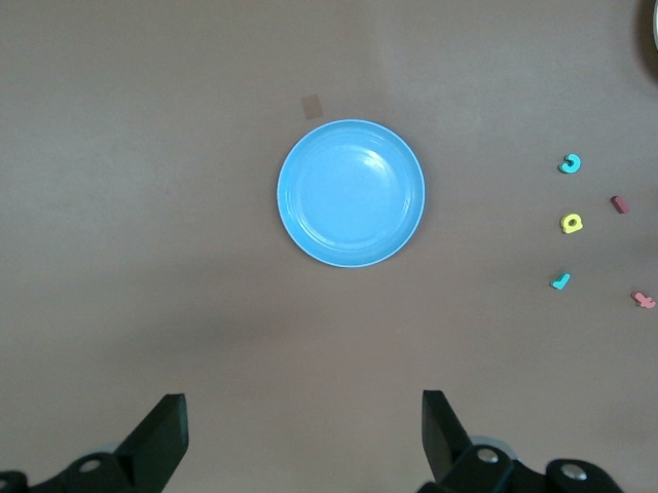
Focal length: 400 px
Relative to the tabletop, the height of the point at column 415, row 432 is 0.000 metres.
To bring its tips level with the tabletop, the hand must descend 0.412 metres.
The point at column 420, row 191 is 0.018 metres above the tabletop.
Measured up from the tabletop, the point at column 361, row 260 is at 0.019 metres.
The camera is 0.561 metres above the tabletop.
